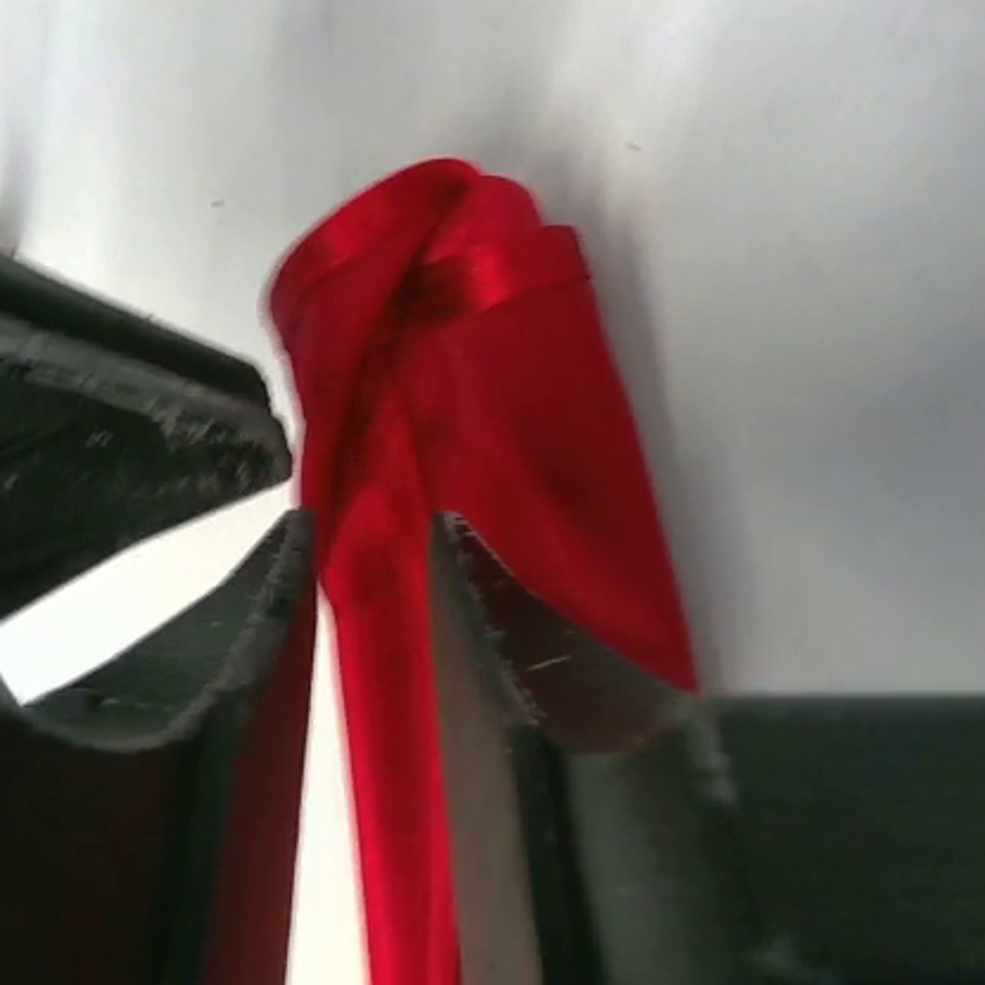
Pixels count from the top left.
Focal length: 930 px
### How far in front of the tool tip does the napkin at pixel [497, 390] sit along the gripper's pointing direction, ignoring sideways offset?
23 millimetres.

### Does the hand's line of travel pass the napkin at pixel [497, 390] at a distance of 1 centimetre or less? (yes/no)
No.

